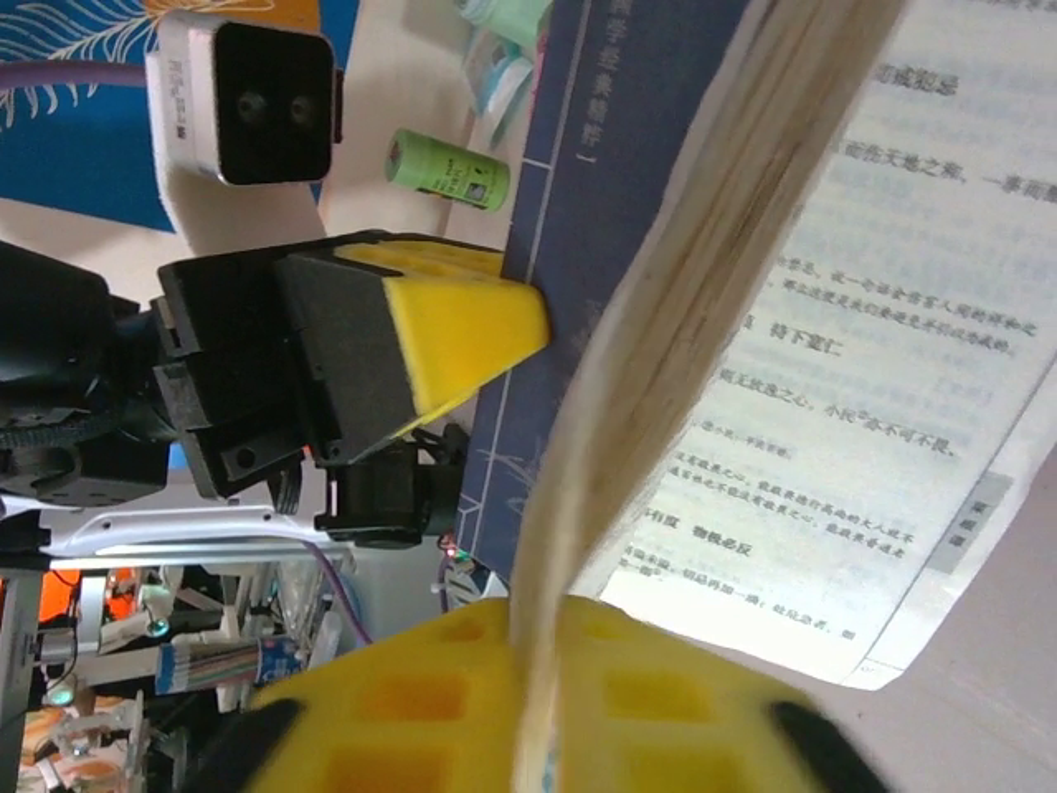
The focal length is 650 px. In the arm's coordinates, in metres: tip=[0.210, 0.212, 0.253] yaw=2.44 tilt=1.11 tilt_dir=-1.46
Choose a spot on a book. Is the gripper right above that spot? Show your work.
Book: pixel (859, 365)
Going straight down, the gripper lands at: (923, 589)
Gap right in the image ~ 0.005 m (measured in the arm's xy plane; from this camera angle, the point appears left of the landing spot)
Gap up in the image ~ 0.051 m
Image right, in the arm's axes = (cos(yaw), sin(yaw)) = (cos(2.44), sin(2.44)) = (-0.764, 0.645)
Image up, in the arm's axes = (-sin(yaw), cos(yaw)) = (-0.645, -0.764)
Move = gap right * image right + gap up * image up = 0.005 * (-0.764, 0.645) + 0.051 * (-0.645, -0.764) = (-0.037, -0.036) m
Goal = tip + move = (0.210, 0.212) + (-0.037, -0.036) = (0.173, 0.176) m
Distance to move = sqrt((-0.037)**2 + (-0.036)**2) = 0.052 m
Lined up (within 0.02 m)? 0.052 >= 0.02, so no
